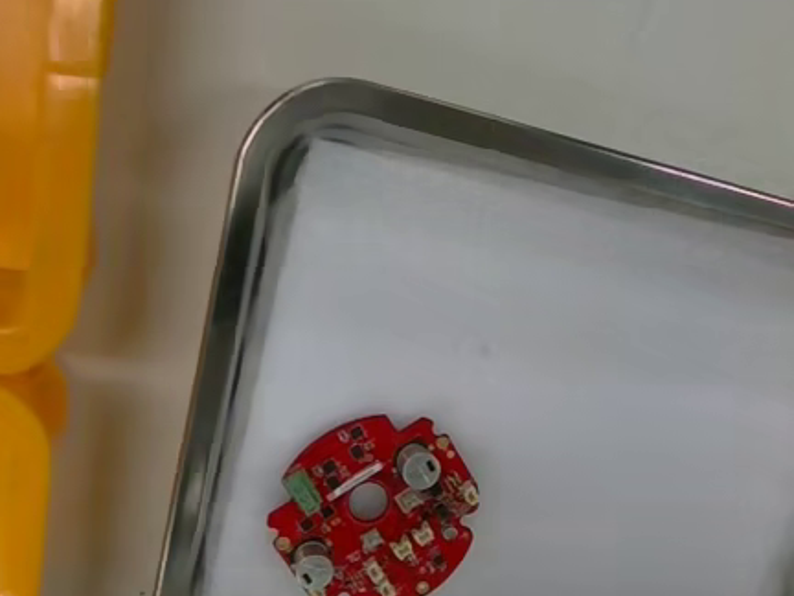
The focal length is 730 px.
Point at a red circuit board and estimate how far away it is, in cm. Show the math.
Location: (326, 528)
Opposite edges: (292, 570), (460, 458)
Apparent size = sqrt((460 - 292)^2 + (570 - 458)^2) = 202 px
True size ≈ 9.1 cm
Depth = focal length * true size / apparent size = 730 * 9.1 / 202 = 32.9 cm
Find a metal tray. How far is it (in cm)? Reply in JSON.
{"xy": [271, 157], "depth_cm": 26.2}
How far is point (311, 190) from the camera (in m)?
0.29
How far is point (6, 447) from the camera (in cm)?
23.3
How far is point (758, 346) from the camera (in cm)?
35.0
